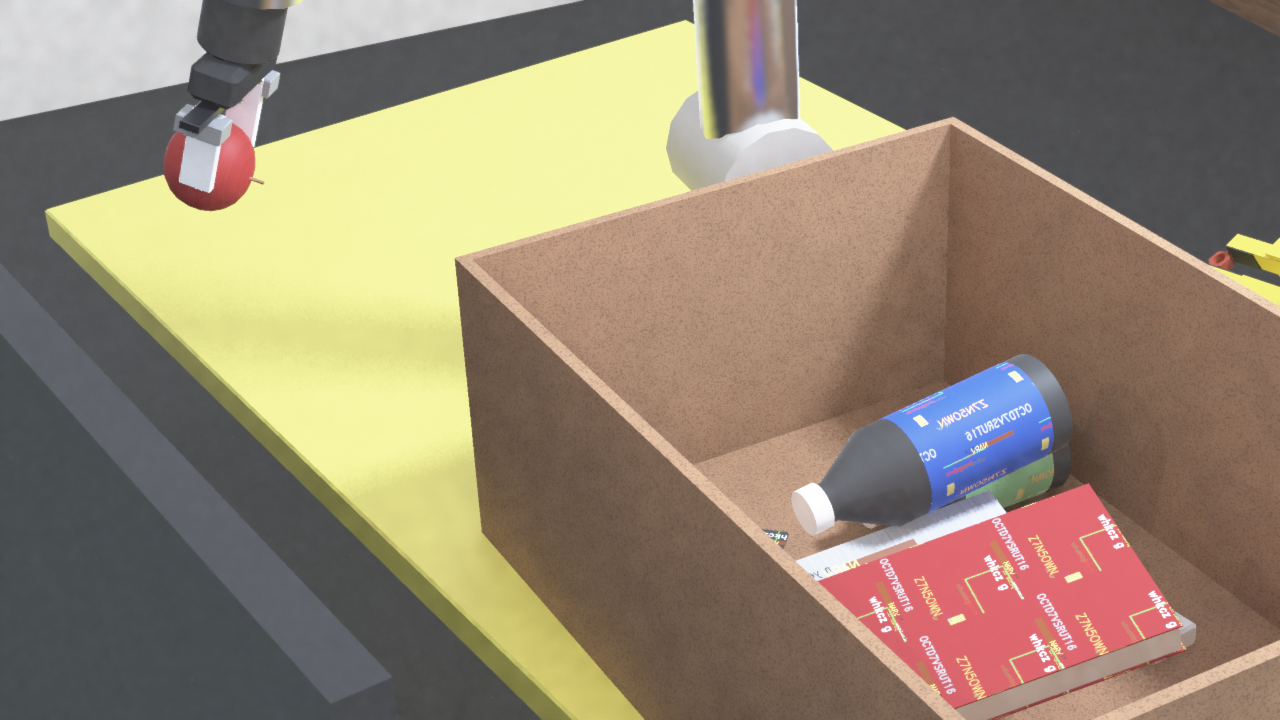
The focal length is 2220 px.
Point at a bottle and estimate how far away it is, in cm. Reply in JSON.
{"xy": [941, 448], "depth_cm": 138.3}
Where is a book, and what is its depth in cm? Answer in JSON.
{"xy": [1016, 606], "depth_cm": 127.6}
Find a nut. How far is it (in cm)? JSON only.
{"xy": [1222, 260], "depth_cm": 164.4}
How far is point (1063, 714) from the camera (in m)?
1.37
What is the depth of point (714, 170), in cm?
161.0
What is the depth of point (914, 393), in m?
1.71
